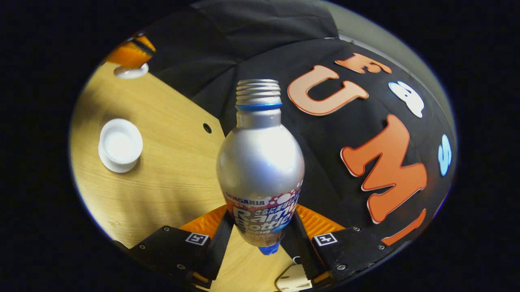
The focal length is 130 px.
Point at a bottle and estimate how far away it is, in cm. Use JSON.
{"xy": [260, 162], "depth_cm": 7.2}
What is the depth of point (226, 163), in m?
0.08
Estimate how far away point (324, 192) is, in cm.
33.2
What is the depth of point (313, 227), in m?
0.09
